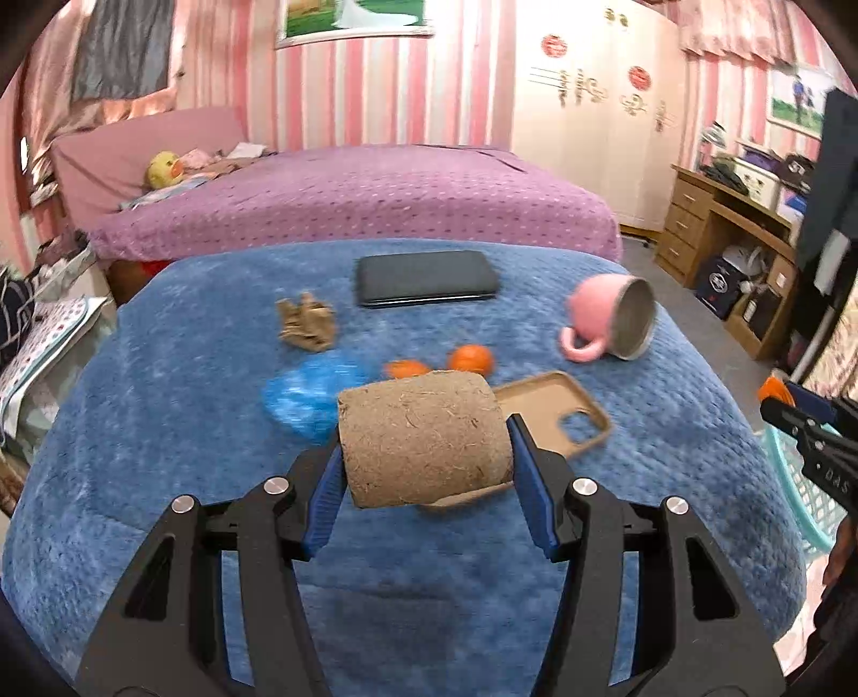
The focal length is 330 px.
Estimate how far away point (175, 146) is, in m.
1.346
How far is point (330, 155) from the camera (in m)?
1.712
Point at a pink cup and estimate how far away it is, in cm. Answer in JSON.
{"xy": [612, 308], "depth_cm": 25.0}
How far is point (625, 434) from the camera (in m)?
0.218
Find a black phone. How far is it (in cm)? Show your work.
Position in the image: (424, 276)
Endpoints: (355, 283), (495, 272)
Apparent size = √((495 − 355)² + (283 − 272)²) = 140 px
Actual size ≈ 15.7 cm
Distance = focal length × actual size / apparent size = 330 × 15.7 / 140 = 37.0 cm
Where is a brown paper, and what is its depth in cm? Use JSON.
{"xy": [424, 439], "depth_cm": 10.0}
